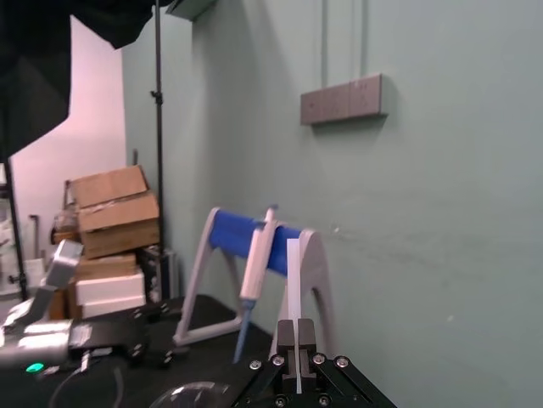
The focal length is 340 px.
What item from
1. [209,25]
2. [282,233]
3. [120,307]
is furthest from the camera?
[120,307]

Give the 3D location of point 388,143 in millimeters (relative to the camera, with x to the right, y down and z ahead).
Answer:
(260, -152, 767)

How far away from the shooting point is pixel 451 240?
671mm

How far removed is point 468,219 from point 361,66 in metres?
0.43

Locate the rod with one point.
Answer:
[293,276]

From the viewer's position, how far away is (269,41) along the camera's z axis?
1.07 metres

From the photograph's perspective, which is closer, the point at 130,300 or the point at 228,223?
the point at 228,223

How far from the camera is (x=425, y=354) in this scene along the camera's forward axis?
0.73 metres

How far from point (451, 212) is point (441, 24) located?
1.229 ft

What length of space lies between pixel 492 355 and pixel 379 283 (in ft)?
0.86

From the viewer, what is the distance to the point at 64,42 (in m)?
1.16

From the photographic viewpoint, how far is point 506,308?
60.2 centimetres

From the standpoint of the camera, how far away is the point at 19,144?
1086 mm

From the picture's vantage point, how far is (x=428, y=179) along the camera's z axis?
0.70m

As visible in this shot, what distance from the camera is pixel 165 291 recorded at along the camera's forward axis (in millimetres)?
1429

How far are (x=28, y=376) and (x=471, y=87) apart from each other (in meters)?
0.94

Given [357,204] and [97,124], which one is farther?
[97,124]

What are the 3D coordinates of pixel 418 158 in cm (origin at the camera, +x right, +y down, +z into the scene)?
(30.8, -10.9, 71.3)
